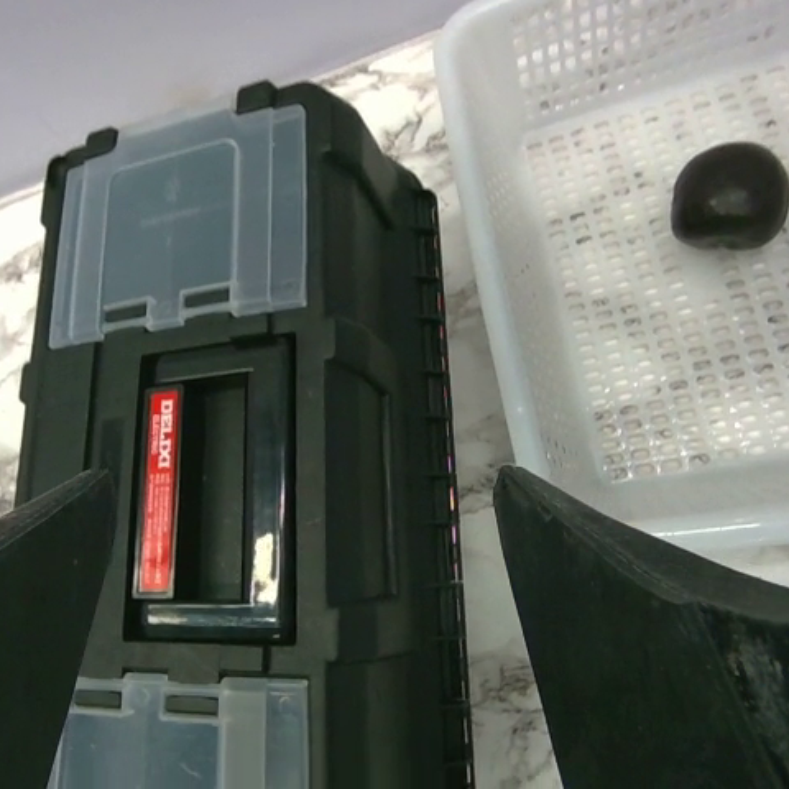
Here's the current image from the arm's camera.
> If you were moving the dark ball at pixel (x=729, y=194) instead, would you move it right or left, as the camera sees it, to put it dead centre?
left
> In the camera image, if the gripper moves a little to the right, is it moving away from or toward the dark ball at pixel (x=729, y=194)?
toward
